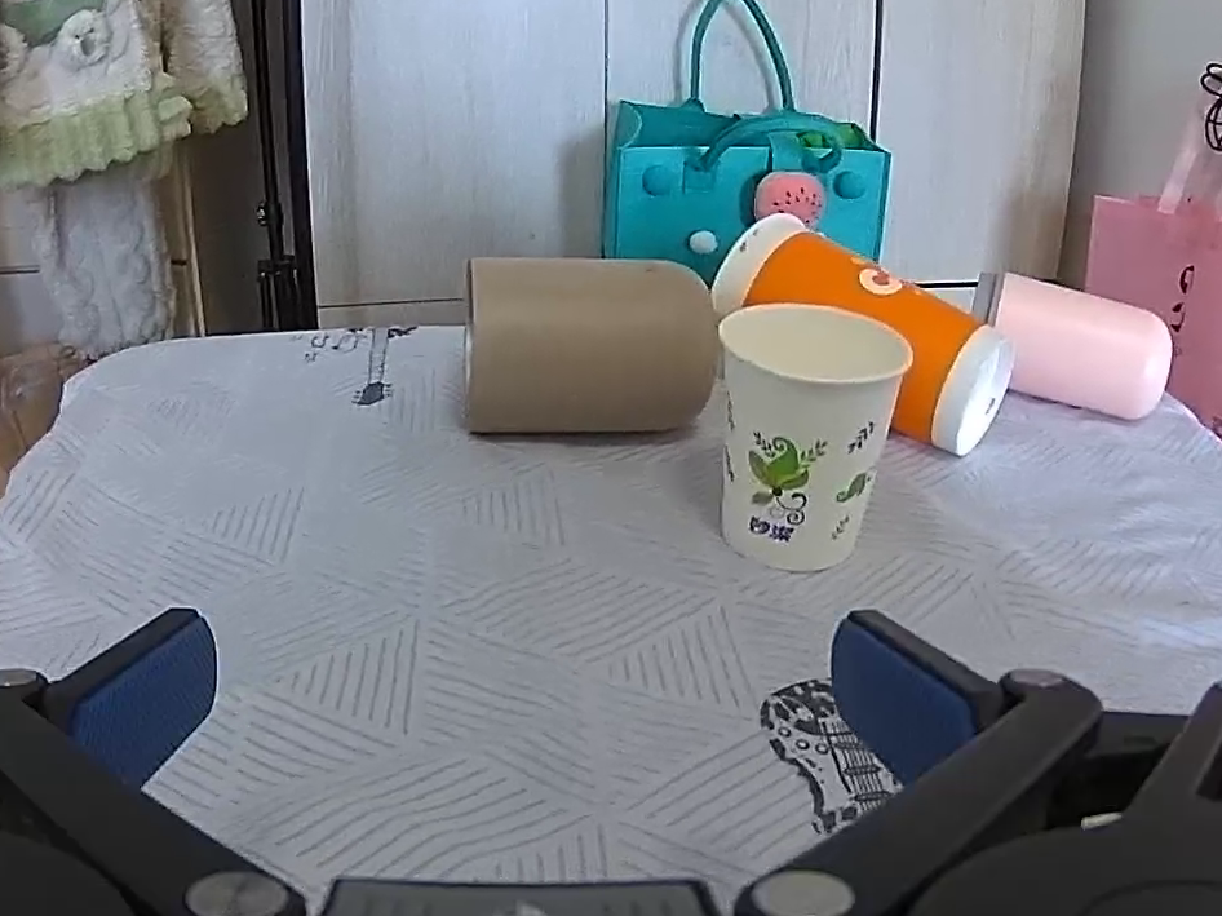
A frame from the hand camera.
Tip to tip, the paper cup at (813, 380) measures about 98 millimetres.
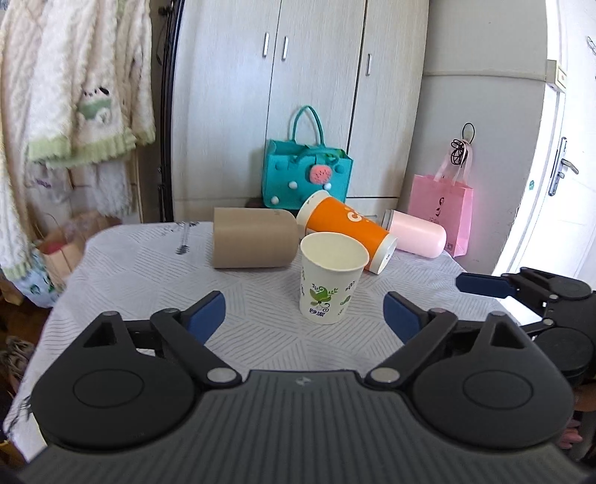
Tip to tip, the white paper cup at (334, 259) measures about 97 millimetres.
